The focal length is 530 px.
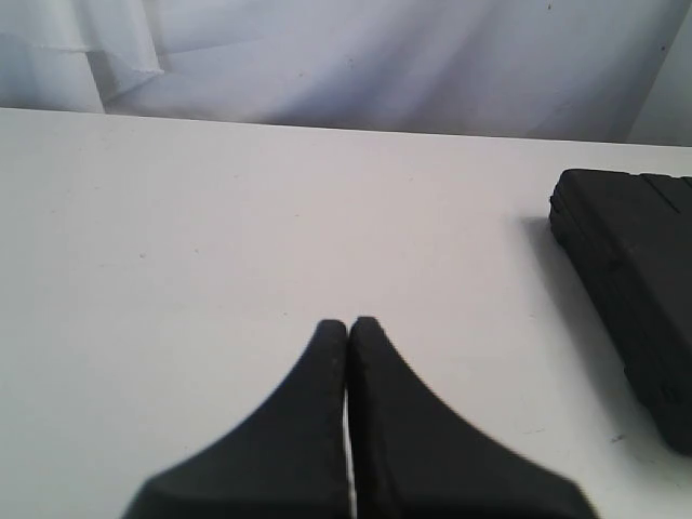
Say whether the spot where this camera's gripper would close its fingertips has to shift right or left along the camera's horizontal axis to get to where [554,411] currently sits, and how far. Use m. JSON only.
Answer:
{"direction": "right", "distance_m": 0.128}

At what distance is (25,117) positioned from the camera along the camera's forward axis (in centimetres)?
66.9

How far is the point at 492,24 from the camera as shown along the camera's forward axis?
774mm

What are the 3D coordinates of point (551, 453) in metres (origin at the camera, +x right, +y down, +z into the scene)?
(0.119, 0.124, 0.307)

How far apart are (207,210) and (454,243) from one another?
0.763 ft

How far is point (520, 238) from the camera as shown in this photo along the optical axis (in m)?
0.49

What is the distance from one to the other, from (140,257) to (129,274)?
22mm

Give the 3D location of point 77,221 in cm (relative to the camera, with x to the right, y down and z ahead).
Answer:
(-23.8, -1.3, 47.8)

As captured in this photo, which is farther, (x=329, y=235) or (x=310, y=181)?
(x=310, y=181)

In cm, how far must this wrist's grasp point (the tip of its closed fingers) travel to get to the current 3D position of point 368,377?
3.1

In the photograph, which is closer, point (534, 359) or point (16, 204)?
point (534, 359)

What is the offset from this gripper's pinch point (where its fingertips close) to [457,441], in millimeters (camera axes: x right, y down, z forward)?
(13, -5, -51)

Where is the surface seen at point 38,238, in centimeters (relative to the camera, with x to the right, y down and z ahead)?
(-25.8, 0.2, 45.3)

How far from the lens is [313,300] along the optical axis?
40.4 cm

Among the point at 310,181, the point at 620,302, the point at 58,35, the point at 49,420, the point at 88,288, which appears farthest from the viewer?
the point at 58,35

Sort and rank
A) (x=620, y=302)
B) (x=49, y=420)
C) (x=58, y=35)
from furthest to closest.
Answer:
(x=58, y=35), (x=620, y=302), (x=49, y=420)

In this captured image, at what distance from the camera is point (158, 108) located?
83.1 centimetres

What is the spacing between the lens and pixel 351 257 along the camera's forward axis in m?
0.45

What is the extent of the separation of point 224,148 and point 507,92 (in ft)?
1.52

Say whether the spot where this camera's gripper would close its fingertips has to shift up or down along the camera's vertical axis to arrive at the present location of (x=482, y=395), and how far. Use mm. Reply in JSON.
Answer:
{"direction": "down", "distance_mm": 69}

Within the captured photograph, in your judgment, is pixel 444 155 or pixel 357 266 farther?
pixel 444 155

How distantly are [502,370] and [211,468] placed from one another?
32.6 centimetres

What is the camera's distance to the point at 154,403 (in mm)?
320

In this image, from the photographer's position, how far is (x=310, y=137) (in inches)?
25.96

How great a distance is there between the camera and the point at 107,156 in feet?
1.94

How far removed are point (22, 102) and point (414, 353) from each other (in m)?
0.72

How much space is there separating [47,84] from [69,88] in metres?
0.03
